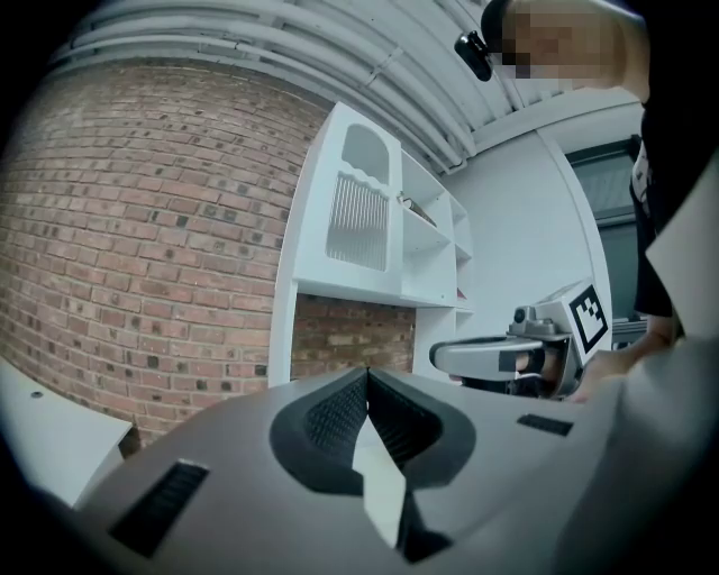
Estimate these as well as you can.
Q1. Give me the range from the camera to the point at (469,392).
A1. 6.2 cm.

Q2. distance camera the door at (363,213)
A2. 44.1 cm.

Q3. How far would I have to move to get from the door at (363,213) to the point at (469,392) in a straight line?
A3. 45.4 cm.

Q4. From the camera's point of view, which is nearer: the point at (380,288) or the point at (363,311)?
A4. The point at (380,288).

